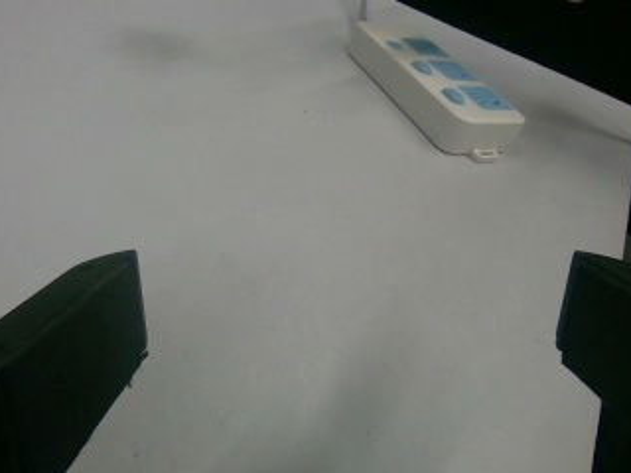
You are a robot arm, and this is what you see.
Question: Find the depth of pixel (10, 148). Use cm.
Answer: Pixel (10, 148) sits about 20.6 cm away.

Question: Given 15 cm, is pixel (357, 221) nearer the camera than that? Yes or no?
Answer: no

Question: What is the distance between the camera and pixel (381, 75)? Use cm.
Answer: About 35.5 cm.

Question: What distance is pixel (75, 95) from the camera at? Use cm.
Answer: The depth is 24.8 cm.

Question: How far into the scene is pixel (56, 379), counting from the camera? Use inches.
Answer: Estimated at 2.5 in.

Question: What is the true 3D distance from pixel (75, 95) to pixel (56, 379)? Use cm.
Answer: About 23.4 cm, straight-line.

